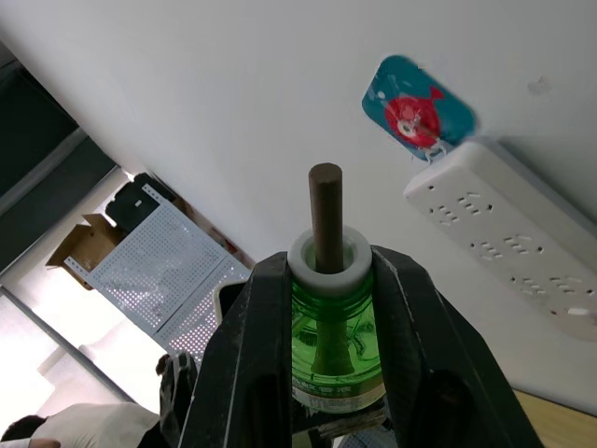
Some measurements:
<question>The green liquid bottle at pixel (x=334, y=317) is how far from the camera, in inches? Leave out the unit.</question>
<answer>3.5</answer>
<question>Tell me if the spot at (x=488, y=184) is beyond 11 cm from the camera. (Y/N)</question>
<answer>Y</answer>
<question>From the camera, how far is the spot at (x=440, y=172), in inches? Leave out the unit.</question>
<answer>9.3</answer>
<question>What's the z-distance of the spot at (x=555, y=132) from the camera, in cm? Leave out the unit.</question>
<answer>19.6</answer>
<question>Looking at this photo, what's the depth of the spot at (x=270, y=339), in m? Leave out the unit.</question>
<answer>0.064</answer>
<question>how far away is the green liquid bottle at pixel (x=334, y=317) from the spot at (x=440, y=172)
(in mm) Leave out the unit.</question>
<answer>177</answer>
